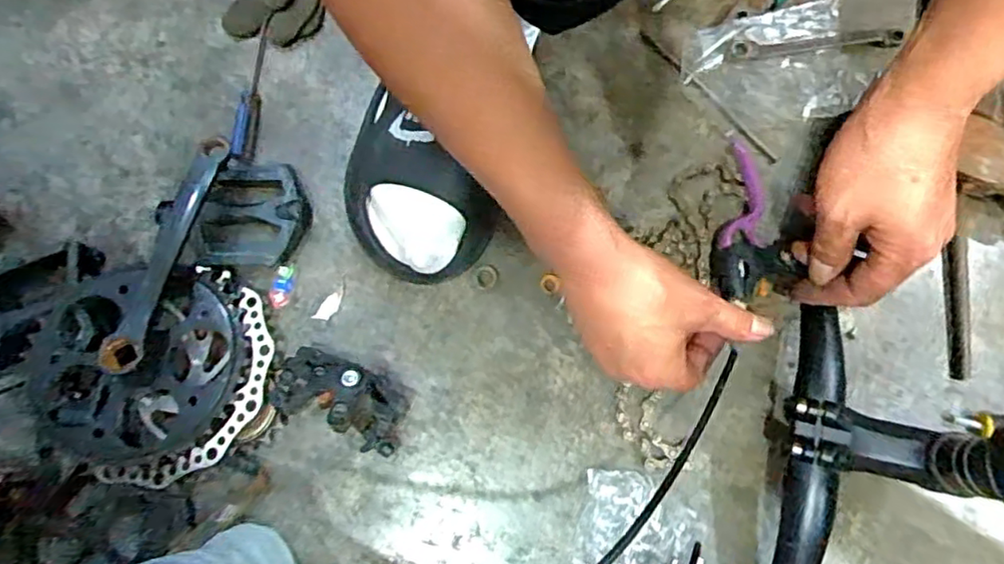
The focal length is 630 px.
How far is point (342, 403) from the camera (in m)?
0.406
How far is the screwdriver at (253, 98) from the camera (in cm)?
51.3
